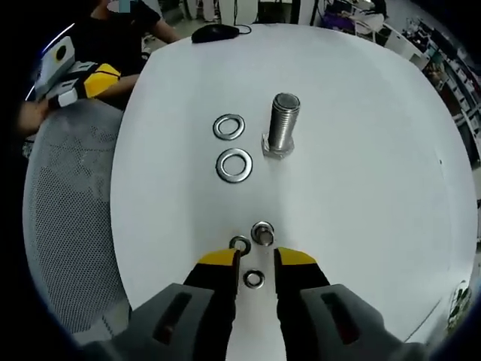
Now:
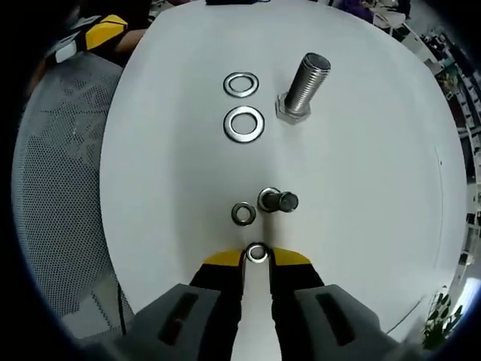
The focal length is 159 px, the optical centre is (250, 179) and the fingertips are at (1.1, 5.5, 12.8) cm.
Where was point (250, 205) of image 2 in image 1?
[245, 238]
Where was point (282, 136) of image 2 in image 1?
[270, 172]
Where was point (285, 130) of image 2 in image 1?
[272, 166]
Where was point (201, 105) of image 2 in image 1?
[195, 150]
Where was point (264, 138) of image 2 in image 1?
[254, 176]
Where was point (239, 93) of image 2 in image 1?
[228, 136]
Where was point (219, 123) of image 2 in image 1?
[212, 167]
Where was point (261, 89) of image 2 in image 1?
[247, 130]
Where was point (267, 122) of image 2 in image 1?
[255, 161]
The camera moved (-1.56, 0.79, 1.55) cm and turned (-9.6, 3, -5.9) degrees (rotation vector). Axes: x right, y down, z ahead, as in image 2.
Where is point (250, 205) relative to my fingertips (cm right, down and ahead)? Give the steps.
Match in image 1: (245, 238)
Lens distortion: small
With the camera's turn undone = (245, 238) rotated by (9.6, -3, 5.9) degrees = (233, 208)
Disparity in x = 233 - 250 = -17 px
Pixels from centre = 233 - 250 = -17 px
Depth = (focal length · move right - pixels from centre · move ahead) / disparity = (159 · (-1.56) - (-17) · 1.55) / (-17) = (-248.04 - (-26.35)) / (-17) = -221.69 / (-17) = 13.0 cm
Right of the camera = (x - centre x) · depth / focal length = (250 - 250) · 13.0 / 159 = 0.0 cm
Down from the camera = (y - centre y) · depth / focal length = (205 - 179) · 13.0 / 159 = 2.1 cm
From the fingertips = (right, down, depth) - fingertips = (0.0, 2.1, 13.0) - (1.1, 5.5, 12.8) = (-1.1, -3.4, 0.2) cm
Would closing now pinch that exact spot? no
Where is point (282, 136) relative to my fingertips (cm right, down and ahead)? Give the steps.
Match in image 1: (270, 172)
Lens distortion: too large to triangulate
Depth by eye ≈ 13.5 cm
Right of the camera ≈ 2.8 cm
Down from the camera ≈ -3.8 cm
From the fingertips = (right, down, depth) - fingertips = (2.8, -3.8, 13.5) - (1.1, 5.5, 12.8) = (1.7, -9.3, 0.7) cm
Would closing now pinch that exact spot? no
